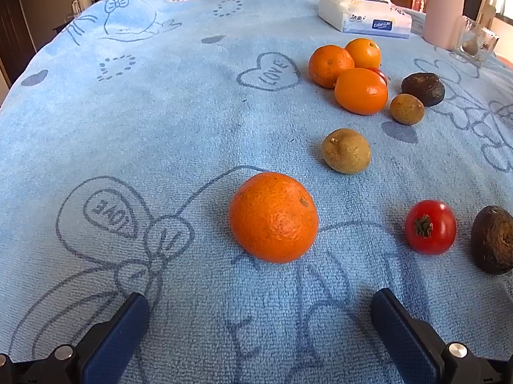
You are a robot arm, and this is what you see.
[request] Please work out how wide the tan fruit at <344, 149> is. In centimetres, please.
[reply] 2.7 cm
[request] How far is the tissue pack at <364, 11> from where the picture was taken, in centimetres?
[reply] 27.8 cm
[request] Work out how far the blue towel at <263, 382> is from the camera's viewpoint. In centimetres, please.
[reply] 9.0 cm
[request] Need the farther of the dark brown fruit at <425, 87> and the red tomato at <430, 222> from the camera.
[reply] The dark brown fruit
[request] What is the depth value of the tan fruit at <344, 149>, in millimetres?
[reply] 139 mm
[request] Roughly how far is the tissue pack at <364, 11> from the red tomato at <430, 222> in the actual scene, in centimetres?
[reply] 34.1 cm
